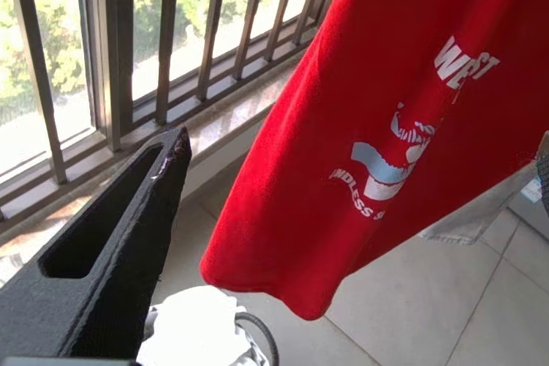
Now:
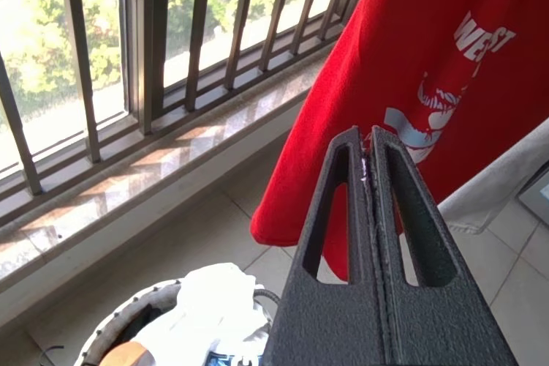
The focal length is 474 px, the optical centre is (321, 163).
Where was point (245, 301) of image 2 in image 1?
[227, 326]
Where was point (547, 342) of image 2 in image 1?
[533, 342]
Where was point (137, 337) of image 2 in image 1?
out of view
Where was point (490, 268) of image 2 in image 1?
[473, 270]
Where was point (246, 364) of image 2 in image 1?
out of view
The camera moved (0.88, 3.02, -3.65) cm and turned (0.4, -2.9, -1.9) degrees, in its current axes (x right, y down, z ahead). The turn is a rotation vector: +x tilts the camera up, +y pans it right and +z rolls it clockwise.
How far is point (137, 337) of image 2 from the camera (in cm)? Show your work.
Same point in image 1: out of view, so can't triangulate
Depth by eye ~ 86.0 cm
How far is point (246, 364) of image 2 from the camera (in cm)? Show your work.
Same point in image 1: out of view, so can't triangulate
Depth by eye ~ 83.9 cm
